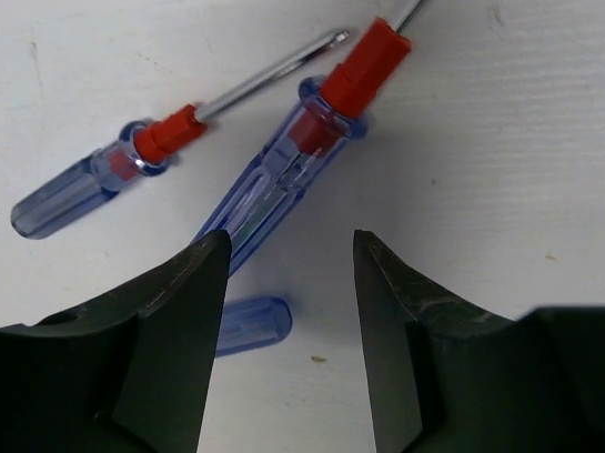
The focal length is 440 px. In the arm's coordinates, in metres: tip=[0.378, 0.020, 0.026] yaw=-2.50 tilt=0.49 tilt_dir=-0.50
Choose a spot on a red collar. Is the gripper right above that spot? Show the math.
Red collar: pixel (365, 68)
Spot straight below the gripper: (300, 219)
Offset right in the picture ≈ 0.022 m
Offset up in the picture ≈ 0.058 m
Picture right, in the arm's axes = (cos(yaw), sin(yaw)) = (cos(-2.50), sin(-2.50)) = (-0.801, -0.598)
Picture up, in the arm's axes = (-sin(yaw), cos(yaw)) = (0.598, -0.801)
Move = offset right · picture right + offset up · picture up = 0.022 · (-0.801, -0.598) + 0.058 · (0.598, -0.801) = (0.017, -0.060) m
Target = tip + move = (0.378, 0.020) + (0.017, -0.060) = (0.395, -0.040) m
Distance to move = √(0.017² + (-0.060)²) = 0.062 m
Lined up (within 0.02 m)? 0.062 ≥ 0.02, so no
